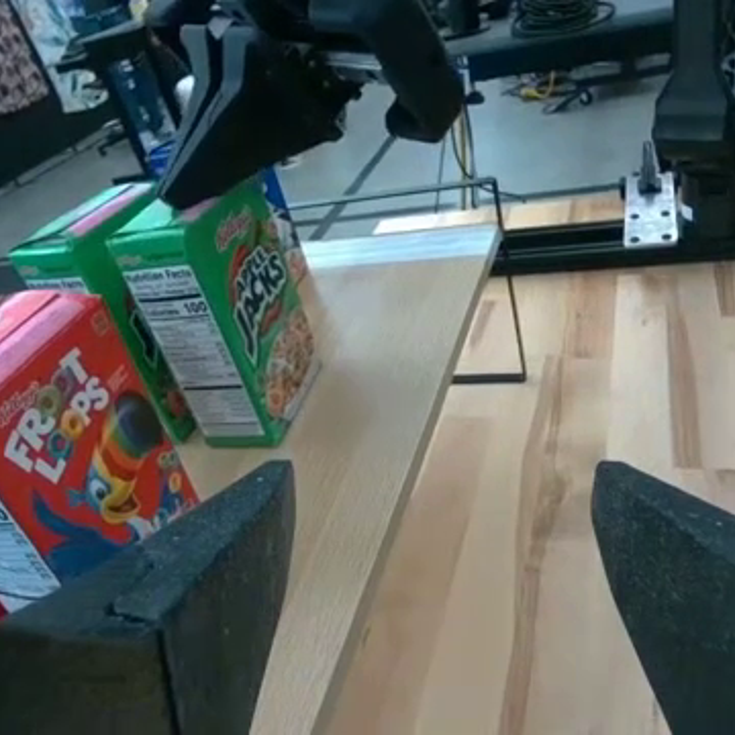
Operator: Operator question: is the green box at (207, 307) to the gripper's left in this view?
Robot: Yep.
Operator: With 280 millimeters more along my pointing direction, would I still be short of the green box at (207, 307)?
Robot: Nope.
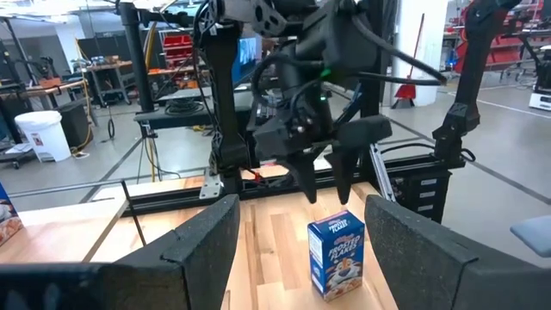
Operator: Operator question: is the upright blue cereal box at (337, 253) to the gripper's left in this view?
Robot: Nope.
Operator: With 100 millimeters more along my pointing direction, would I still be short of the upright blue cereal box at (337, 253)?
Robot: Yep.
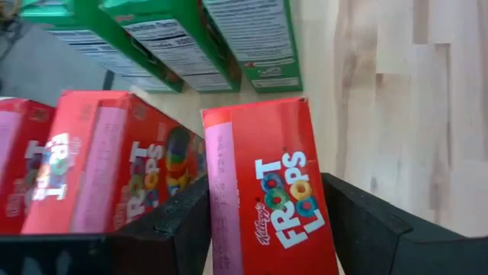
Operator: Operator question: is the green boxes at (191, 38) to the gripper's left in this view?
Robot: Yep.
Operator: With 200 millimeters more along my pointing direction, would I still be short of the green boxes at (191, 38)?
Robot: Nope.
